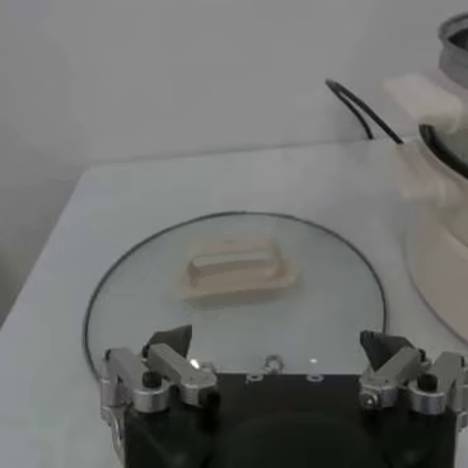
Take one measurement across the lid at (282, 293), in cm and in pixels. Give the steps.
True size ≈ 27.5 cm
Endpoints: (98, 287), (383, 297)
Apparent size = √((383 - 98)² + (297 - 287)²) = 285 px
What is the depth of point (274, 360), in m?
0.334
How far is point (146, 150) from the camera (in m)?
0.625
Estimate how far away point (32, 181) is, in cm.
63.2
